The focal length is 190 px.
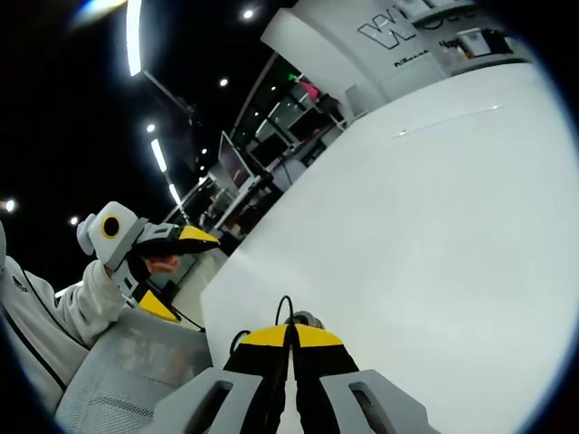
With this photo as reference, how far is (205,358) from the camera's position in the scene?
0.268m

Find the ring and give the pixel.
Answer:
(308, 318)

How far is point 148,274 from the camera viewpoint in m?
0.230

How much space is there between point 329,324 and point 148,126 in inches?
122.87

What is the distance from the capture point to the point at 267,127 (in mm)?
3910

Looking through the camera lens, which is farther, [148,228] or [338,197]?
[338,197]

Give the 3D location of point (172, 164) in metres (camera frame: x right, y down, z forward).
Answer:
(-2.604, -1.444, 3.395)

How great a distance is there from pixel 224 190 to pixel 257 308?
4471 millimetres

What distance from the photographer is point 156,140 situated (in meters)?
2.255

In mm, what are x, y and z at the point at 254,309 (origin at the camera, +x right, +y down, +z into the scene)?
(-56, 120, 268)

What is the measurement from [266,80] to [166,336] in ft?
13.545

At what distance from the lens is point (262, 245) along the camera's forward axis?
0.463 meters

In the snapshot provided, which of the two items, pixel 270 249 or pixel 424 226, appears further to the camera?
pixel 270 249

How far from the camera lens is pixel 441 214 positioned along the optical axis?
0.145 meters

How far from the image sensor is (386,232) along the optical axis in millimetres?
192

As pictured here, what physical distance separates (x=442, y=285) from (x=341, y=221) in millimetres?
189

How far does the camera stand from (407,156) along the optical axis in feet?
0.881
